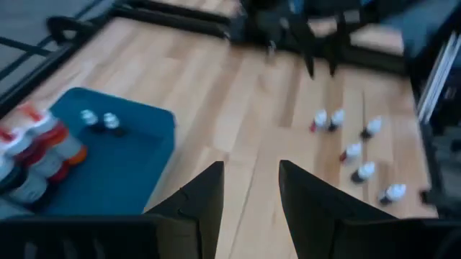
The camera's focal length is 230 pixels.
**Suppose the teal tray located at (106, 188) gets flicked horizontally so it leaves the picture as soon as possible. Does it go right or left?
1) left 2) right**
1) left

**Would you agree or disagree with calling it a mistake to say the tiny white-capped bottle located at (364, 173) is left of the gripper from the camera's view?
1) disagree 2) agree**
2) agree

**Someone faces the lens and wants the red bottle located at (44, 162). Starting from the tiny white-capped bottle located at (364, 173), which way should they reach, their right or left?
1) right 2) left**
1) right

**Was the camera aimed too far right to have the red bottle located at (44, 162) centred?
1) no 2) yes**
2) yes

